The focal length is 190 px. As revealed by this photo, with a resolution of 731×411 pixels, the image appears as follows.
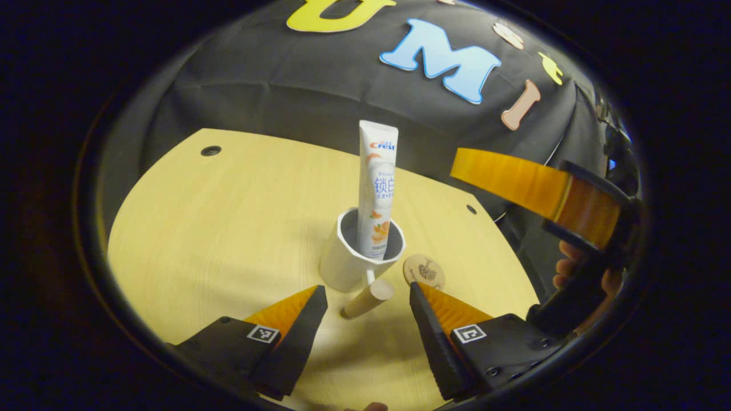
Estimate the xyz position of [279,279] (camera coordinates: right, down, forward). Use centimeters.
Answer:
(-12.1, 10.8, 21.7)

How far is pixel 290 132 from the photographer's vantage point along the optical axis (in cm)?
50.8

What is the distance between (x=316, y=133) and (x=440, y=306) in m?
0.59

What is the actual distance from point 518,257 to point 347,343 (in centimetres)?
103.0

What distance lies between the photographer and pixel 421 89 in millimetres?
447

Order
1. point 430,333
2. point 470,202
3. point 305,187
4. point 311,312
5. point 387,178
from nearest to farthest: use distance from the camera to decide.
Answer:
point 430,333 → point 311,312 → point 387,178 → point 305,187 → point 470,202

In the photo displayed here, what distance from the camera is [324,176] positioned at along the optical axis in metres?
0.45

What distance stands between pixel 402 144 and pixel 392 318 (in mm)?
591

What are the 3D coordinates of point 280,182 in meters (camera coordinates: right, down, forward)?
(-0.190, -0.071, 0.368)

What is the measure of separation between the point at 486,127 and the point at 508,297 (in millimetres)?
667

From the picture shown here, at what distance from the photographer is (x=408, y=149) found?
0.62 metres

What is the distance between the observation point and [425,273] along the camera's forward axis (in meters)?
0.33

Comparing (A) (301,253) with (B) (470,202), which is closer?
(A) (301,253)

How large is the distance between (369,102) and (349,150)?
20.0 centimetres

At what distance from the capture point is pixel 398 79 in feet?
1.36

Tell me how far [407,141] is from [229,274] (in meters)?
0.65

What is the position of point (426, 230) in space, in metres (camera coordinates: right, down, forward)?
(0.152, 0.058, 0.443)

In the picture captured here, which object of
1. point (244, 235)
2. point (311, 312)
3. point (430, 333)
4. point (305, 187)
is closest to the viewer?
point (430, 333)

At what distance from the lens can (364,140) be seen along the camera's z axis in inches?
6.31

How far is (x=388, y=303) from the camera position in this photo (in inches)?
9.95

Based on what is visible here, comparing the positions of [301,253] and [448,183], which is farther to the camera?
[448,183]

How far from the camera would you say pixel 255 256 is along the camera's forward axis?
226 millimetres
